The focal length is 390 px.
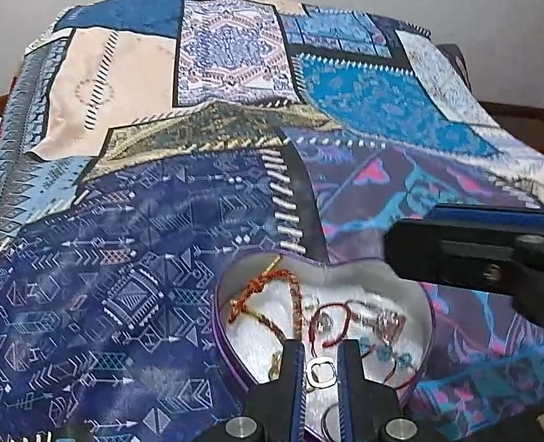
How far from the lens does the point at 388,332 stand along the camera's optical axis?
167 millimetres

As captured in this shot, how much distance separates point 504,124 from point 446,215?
2.026m

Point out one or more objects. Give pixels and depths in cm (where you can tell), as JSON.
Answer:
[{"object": "bedspread", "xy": [144, 257], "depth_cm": 20.7}, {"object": "heart-shaped purple box", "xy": [229, 353], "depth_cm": 14.8}, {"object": "small silver ring", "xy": [321, 374]}]

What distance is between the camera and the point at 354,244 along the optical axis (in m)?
0.223

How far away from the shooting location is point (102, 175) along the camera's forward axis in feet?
0.853

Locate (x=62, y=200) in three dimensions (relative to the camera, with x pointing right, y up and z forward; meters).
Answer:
(-0.143, 0.016, 0.240)

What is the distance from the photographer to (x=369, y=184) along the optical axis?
0.829 feet

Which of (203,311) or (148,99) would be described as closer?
(203,311)

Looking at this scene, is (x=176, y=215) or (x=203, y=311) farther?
(x=176, y=215)

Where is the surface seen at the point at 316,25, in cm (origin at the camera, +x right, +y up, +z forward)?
(6.7, 34.5, 62.7)

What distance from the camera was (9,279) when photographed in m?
0.189

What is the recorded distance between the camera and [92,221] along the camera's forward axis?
21.9cm

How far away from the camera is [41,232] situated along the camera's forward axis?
215 millimetres

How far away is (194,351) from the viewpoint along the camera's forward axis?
6.91 inches

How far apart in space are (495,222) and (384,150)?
195 millimetres

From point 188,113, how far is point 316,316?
1.076ft

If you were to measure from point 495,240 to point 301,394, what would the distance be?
64 mm

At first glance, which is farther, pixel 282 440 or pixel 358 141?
pixel 358 141
